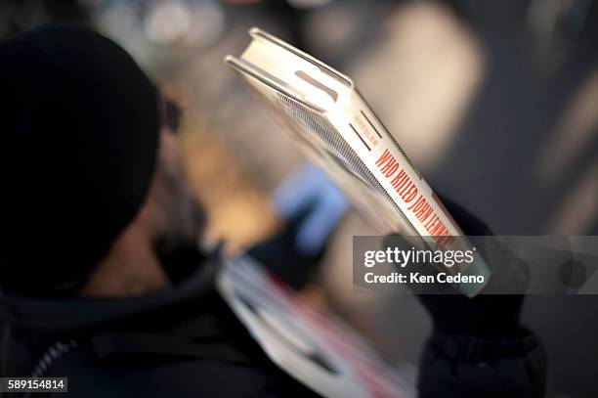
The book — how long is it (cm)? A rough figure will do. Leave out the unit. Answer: 24
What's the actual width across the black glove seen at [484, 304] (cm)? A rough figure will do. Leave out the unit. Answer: 10
